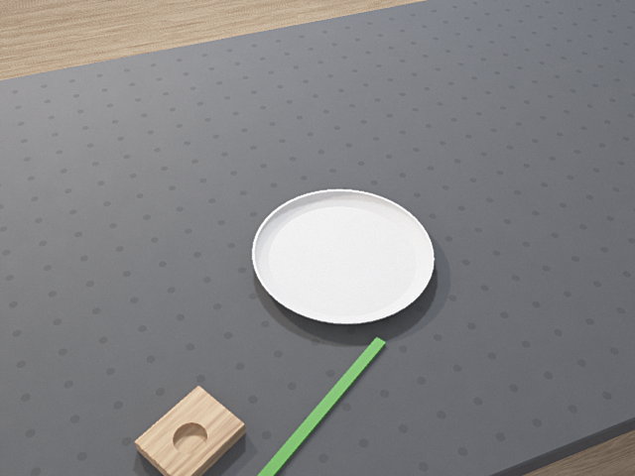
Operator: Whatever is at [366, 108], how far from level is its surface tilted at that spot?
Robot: ~0°
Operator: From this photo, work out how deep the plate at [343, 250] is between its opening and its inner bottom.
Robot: ~0.012 meters
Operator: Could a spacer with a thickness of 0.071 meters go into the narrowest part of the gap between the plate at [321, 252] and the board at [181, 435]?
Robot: yes
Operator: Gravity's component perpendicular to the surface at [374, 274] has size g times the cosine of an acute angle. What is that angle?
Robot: ~0°
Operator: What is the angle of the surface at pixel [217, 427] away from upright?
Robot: ~90°
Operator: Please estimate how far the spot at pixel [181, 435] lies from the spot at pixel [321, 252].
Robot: ~0.269 meters
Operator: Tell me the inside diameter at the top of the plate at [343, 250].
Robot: ~0.200 meters
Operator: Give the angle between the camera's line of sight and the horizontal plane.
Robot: ~46°
